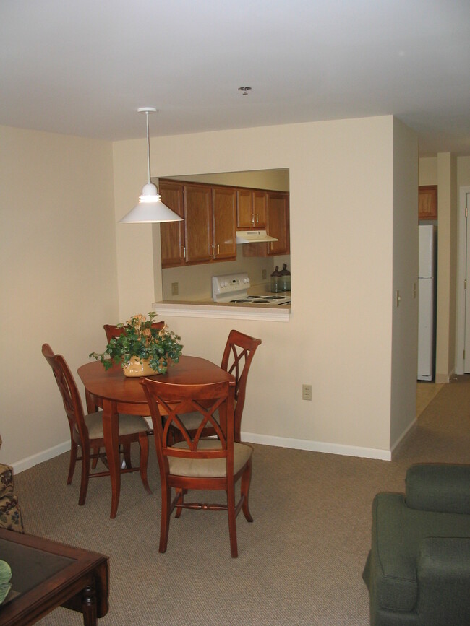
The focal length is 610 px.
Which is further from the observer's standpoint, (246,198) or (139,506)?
(246,198)

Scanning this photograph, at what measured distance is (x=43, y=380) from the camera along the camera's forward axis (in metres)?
4.52

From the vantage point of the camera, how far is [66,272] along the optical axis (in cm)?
471

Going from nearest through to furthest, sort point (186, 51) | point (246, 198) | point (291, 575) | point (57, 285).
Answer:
point (186, 51)
point (291, 575)
point (57, 285)
point (246, 198)

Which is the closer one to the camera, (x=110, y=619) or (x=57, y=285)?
(x=110, y=619)

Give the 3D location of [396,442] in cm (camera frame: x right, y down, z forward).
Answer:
(122, 99, 465)

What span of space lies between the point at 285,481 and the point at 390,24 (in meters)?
2.89

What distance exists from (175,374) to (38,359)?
1219 mm

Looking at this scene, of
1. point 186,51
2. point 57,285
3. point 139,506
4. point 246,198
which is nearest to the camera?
point 186,51

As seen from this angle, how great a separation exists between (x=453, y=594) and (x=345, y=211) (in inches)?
111

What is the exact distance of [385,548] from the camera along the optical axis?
7.73 feet

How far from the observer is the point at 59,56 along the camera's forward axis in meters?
2.55

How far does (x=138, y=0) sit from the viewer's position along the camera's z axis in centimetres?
196

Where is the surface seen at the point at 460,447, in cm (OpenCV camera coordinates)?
(172, 103, 468)

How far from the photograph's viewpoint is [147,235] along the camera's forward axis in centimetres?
512

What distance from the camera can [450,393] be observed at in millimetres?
6191

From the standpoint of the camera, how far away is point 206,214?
5.80 meters

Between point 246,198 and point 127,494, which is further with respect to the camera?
point 246,198

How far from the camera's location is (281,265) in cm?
807

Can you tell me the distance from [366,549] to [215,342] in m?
2.19

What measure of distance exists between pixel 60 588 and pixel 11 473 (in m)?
1.07

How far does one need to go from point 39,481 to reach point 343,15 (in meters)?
3.43

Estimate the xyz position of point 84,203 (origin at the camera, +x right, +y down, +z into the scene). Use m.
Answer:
(-1.19, -0.87, 4.88)
